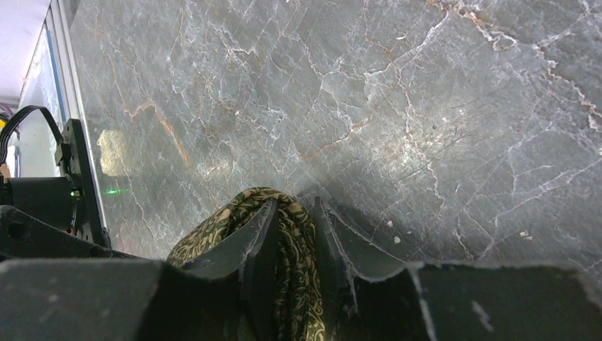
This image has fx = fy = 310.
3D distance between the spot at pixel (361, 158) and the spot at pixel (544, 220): 2.7 inches
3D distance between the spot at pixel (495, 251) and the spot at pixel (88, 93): 16.7 inches
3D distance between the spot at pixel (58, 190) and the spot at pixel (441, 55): 15.2 inches
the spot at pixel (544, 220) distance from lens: 3.9 inches
